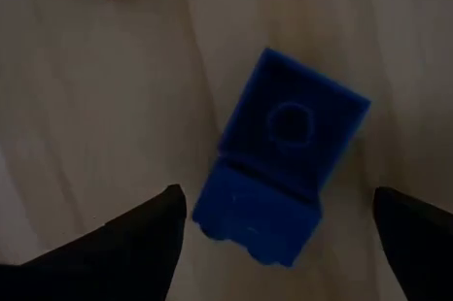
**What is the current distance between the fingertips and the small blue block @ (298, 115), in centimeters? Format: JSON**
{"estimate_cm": 3.7}

